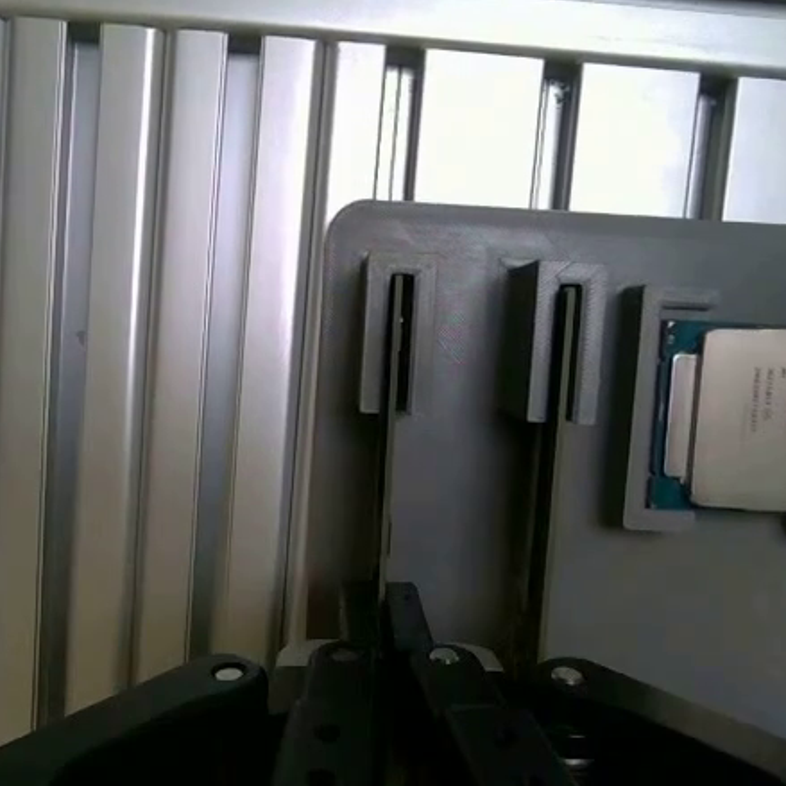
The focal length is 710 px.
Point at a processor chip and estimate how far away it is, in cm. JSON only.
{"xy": [770, 410], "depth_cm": 16.0}
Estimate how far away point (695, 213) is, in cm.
18.2
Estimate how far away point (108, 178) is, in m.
0.177
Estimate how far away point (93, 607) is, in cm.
18.6
